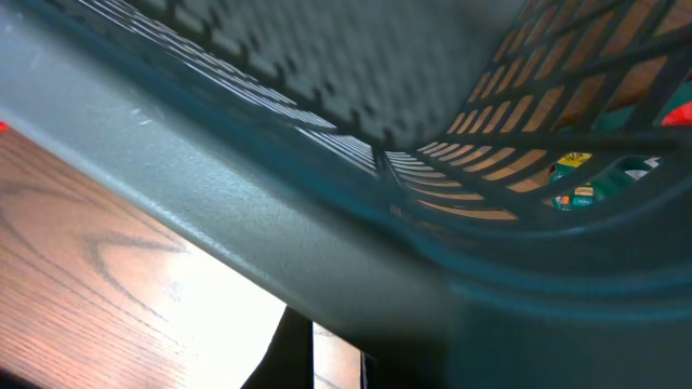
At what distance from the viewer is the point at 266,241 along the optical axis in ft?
0.22

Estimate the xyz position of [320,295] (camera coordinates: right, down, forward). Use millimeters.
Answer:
(-4, 20, 67)

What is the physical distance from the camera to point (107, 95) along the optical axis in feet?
0.22

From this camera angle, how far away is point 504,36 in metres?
0.27

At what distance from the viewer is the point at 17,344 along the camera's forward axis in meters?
0.36

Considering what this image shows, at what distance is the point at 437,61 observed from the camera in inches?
10.96

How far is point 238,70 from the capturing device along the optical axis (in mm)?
288

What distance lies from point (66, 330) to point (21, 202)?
13.6 cm

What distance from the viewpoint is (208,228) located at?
0.223ft

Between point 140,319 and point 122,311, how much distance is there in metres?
0.02

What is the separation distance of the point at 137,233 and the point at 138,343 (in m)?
0.11

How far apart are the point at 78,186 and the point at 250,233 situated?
0.37m

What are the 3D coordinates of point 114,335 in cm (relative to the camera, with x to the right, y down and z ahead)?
(-23.1, 14.4, 35.1)

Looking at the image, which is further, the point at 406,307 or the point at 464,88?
the point at 464,88

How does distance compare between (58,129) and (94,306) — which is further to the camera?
(94,306)

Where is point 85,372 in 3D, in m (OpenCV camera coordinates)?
(-0.263, 0.184, 0.355)

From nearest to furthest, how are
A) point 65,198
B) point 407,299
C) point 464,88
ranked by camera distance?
point 407,299 < point 464,88 < point 65,198

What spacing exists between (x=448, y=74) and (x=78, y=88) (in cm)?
26.2

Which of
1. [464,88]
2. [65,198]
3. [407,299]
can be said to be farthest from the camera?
[65,198]

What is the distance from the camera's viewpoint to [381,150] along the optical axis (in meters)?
0.28

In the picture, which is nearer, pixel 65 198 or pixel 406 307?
pixel 406 307

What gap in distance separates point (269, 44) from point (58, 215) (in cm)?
27.1

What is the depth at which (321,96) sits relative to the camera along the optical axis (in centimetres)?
28.6
